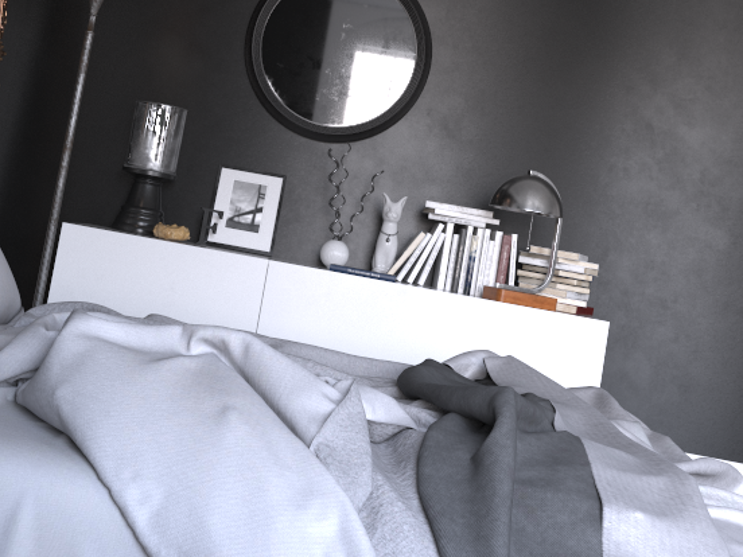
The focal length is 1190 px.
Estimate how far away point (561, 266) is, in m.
5.50
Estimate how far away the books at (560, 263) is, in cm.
553.7
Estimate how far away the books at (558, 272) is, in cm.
550.6
